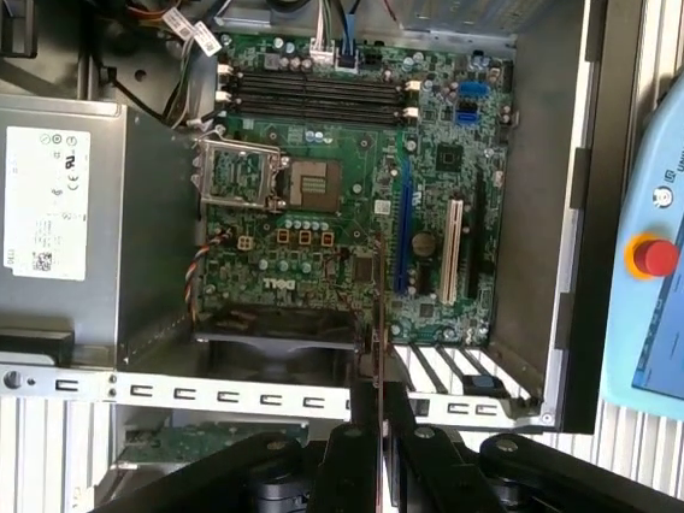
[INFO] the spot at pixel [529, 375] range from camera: 32.7 centimeters
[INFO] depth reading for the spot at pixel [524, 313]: 34.3 centimeters
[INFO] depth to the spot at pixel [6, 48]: 24.4 centimeters
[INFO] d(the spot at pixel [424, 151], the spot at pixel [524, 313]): 15.1 centimeters
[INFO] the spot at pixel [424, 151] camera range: 39.2 centimeters
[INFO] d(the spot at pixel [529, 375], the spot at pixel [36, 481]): 42.5 centimeters
